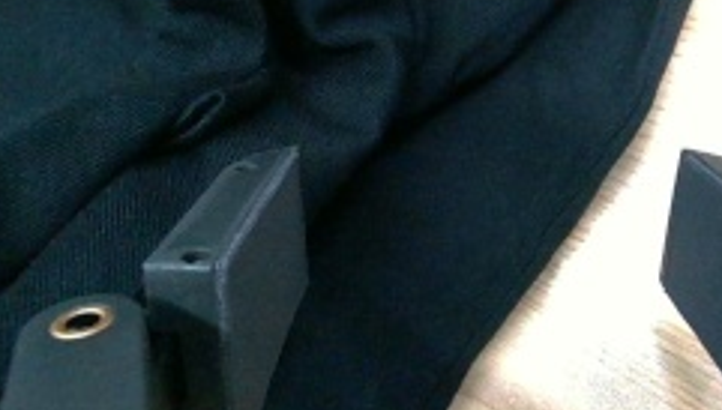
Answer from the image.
The z-distance from the camera to the cloth at x=163, y=1 is 16.5 cm.
The estimated depth of point x=100, y=40 from the camera is 17.9 cm.
From the camera, point x=597, y=172 is more distant than point x=684, y=381 by 2.1 cm.
